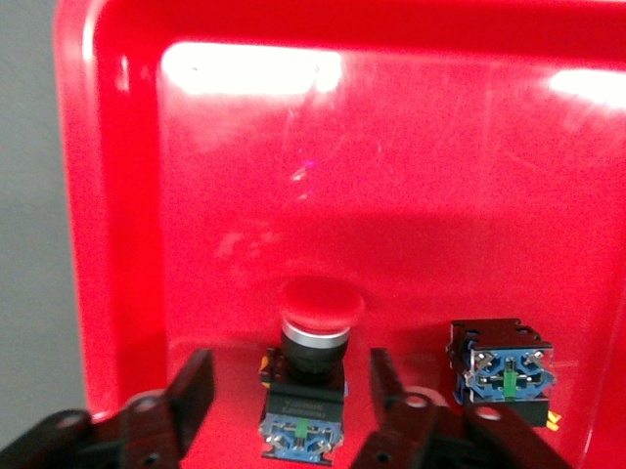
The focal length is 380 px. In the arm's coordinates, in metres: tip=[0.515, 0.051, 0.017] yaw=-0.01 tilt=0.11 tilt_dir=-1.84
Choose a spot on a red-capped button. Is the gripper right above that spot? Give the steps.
Red-capped button: pixel (311, 371)
Spot straight below the gripper: (292, 381)
Gap right in the image ≈ 0.008 m
Gap up in the image ≈ 0.006 m
Image right, in the arm's axes = (cos(yaw), sin(yaw)) = (cos(-0.01), sin(-0.01)) = (1.000, -0.010)
Image up, in the arm's axes = (-sin(yaw), cos(yaw)) = (0.010, 1.000)
Move = gap right · image right + gap up · image up = 0.008 · (1.000, -0.010) + 0.006 · (0.010, 1.000) = (0.008, 0.006) m
Target = tip + move = (0.515, 0.051) + (0.008, 0.006) = (0.523, 0.057) m
Distance to move = √(0.008² + 0.006²) = 0.010 m
Lined up (within 0.02 m)? 0.010 < 0.02, so yes
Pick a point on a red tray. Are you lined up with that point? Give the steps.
Red tray: pixel (108, 195)
Spot straight below the gripper: (292, 381)
Gap right in the image ≈ -0.070 m
Gap up in the image ≈ 0.082 m
Image right, in the arm's axes = (cos(yaw), sin(yaw)) = (cos(-0.01), sin(-0.01)) = (1.000, -0.010)
Image up, in the arm's axes = (-sin(yaw), cos(yaw)) = (0.010, 1.000)
Move = gap right · image right + gap up · image up = -0.070 · (1.000, -0.010) + 0.082 · (0.010, 1.000) = (-0.069, 0.083) m
Target = tip + move = (0.515, 0.051) + (-0.069, 0.083) = (0.446, 0.134) m
Distance to move = √((-0.069)² + 0.083²) = 0.108 m
Lined up (within 0.02 m)? 0.108 ≥ 0.02, so no
